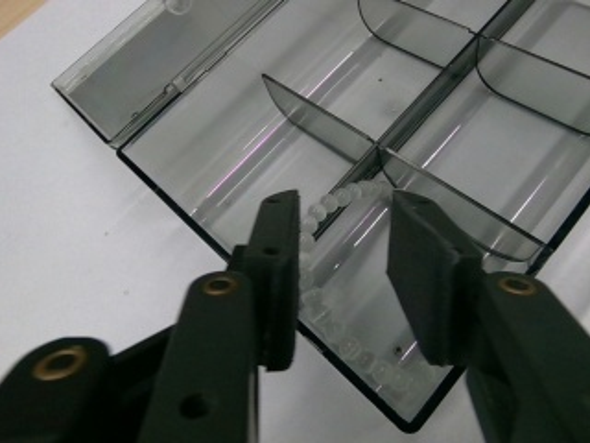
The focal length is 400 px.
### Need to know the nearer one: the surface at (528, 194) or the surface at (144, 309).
The surface at (528, 194)

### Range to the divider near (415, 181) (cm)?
13.7 centimetres

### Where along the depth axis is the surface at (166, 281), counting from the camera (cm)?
16.3 centimetres

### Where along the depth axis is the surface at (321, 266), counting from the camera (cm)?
14.6 centimetres

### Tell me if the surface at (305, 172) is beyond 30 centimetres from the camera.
No

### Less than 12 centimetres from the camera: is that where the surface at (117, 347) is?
No

